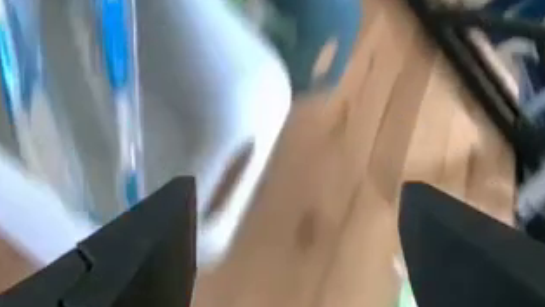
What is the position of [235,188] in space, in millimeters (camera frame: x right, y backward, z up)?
(-17, -256, -15)

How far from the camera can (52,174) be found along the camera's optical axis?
25.2 centimetres

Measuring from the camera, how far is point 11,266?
24.4cm

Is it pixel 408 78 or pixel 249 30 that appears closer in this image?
pixel 249 30

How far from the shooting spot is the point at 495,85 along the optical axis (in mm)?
765

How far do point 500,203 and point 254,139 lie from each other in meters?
0.48

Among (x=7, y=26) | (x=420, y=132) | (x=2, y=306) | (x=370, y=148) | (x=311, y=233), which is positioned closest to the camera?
(x=2, y=306)

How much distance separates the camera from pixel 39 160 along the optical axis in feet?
0.81

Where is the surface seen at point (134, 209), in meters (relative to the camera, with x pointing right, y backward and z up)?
(-0.022, -0.088, -0.009)

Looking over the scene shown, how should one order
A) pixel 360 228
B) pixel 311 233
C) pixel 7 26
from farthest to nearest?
pixel 360 228 → pixel 311 233 → pixel 7 26

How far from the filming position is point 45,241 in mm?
238

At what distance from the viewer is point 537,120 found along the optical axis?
0.77 m

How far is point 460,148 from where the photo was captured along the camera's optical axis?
0.65 m

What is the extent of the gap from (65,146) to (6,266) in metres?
0.06

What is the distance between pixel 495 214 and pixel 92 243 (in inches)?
24.99

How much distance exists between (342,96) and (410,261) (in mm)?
410

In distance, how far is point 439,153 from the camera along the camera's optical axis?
0.60 m

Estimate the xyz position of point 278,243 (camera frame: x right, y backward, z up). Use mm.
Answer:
(3, -372, -58)

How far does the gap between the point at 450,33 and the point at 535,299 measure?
69.0 cm

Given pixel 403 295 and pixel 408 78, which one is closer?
pixel 403 295

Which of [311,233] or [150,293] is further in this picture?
[311,233]

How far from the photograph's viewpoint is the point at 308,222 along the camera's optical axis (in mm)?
403

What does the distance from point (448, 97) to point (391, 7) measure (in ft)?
0.42
